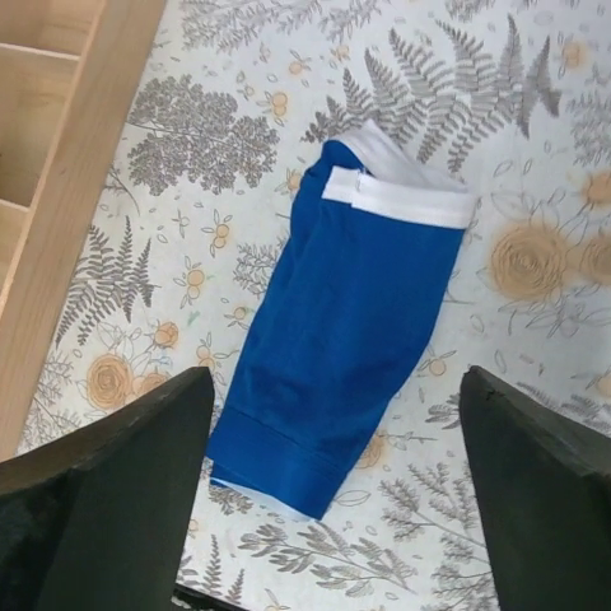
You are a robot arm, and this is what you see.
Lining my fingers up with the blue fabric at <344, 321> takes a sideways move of 0.5 cm to the right.
